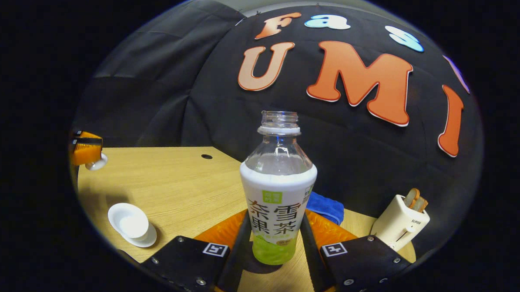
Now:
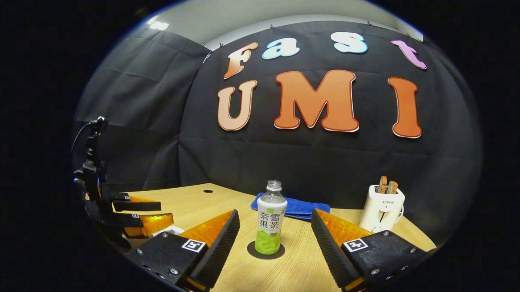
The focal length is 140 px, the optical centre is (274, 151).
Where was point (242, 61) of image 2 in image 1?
[279, 26]
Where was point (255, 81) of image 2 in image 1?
[292, 44]
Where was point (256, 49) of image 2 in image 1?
[298, 18]
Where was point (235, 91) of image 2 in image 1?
[265, 51]
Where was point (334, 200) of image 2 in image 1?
[350, 200]
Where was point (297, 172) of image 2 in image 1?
[319, 157]
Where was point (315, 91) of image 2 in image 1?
[366, 67]
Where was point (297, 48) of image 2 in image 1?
[348, 26]
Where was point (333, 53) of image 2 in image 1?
[389, 41]
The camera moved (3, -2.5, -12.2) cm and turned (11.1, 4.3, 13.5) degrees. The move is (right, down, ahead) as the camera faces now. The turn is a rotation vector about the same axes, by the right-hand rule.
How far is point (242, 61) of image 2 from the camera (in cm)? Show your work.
Match in image 1: (279, 26)
Lens distortion: too large to triangulate
Depth ≈ 69.6 cm
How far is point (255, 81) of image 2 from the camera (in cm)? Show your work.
Match in image 1: (292, 44)
Lens distortion: too large to triangulate
Depth ≈ 63.1 cm
